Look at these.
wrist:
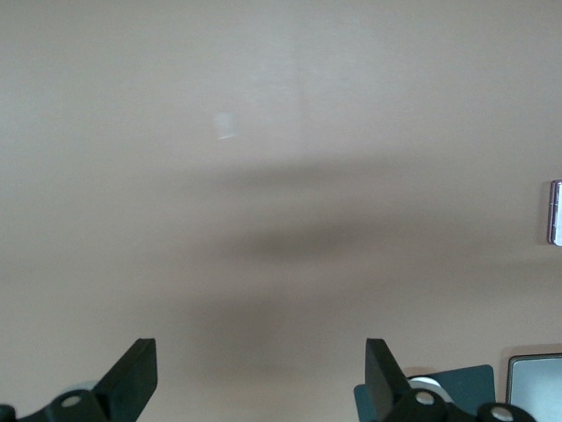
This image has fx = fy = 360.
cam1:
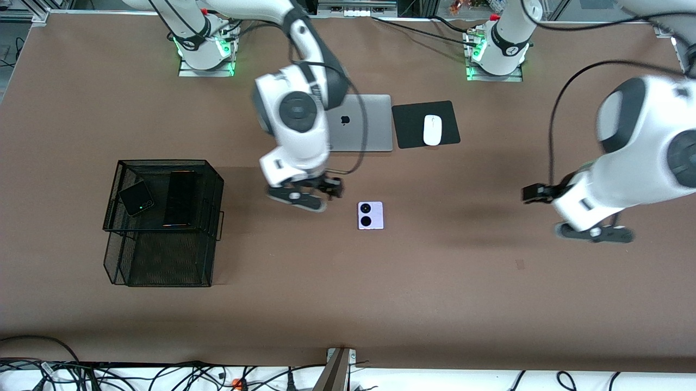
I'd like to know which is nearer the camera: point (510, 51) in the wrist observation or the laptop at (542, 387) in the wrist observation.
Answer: Point (510, 51) in the wrist observation.
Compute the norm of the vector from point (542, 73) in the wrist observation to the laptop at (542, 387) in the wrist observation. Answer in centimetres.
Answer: Roughly 43.5 centimeters.
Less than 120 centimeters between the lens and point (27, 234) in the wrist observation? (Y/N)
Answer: Y.
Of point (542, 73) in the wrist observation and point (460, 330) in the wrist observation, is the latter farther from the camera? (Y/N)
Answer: Y.
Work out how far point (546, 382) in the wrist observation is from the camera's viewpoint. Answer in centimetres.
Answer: Roughly 50.5 centimeters.
